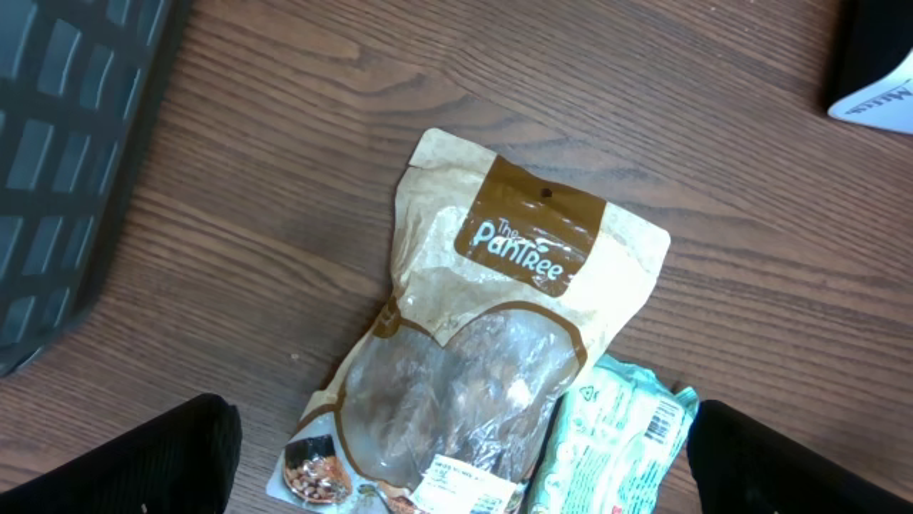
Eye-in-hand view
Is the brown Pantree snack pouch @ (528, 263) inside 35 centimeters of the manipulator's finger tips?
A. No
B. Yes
B
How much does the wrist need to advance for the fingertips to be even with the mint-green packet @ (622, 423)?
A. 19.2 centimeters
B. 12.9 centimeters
B
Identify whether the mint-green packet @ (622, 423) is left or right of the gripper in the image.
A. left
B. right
B
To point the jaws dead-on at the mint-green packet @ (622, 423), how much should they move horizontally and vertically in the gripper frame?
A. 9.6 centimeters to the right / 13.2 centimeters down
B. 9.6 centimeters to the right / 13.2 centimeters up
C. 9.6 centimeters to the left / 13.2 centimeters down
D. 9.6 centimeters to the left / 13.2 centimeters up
A
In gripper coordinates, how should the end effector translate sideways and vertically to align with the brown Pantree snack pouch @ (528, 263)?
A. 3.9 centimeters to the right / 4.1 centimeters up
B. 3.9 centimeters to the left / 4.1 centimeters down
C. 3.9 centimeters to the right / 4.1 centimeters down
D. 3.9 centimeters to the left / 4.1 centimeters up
C
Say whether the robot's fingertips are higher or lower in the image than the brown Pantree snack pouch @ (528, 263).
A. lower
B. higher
A
